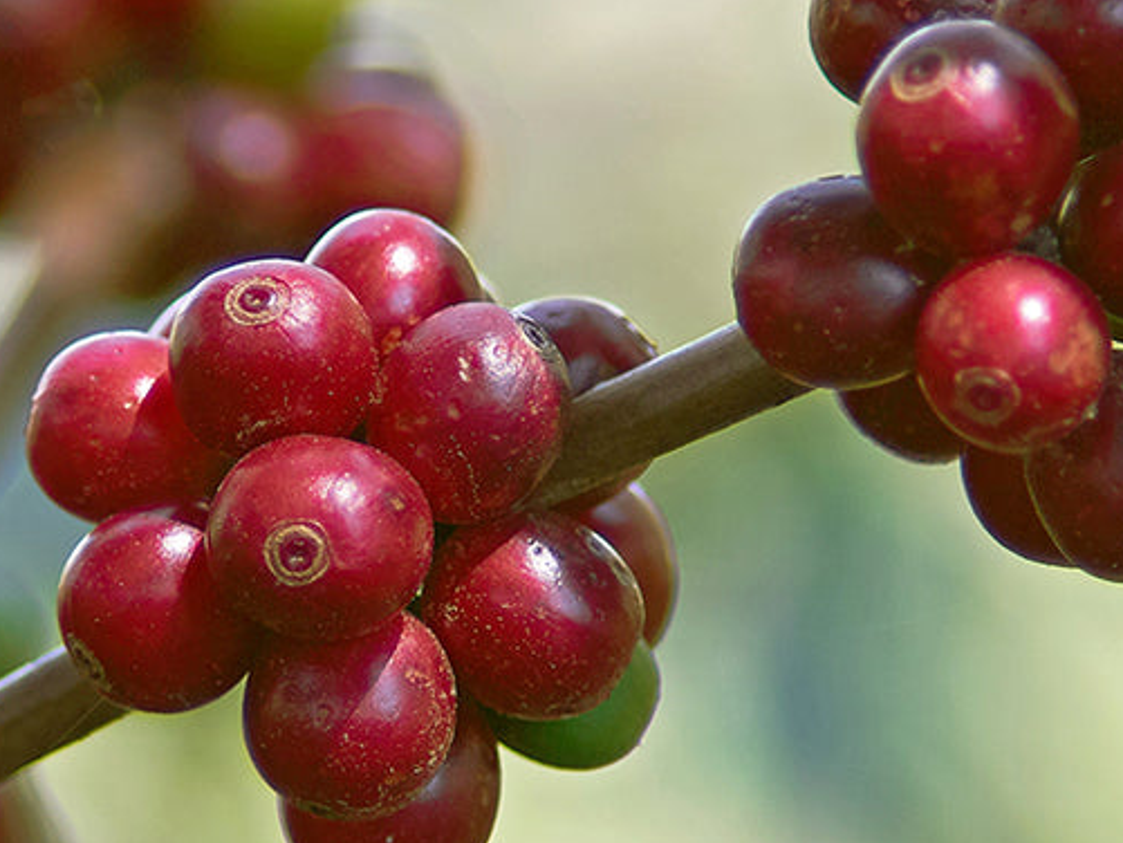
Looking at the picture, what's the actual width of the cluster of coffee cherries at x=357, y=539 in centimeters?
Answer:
3.6
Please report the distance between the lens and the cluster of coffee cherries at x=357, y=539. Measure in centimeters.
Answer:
23.9
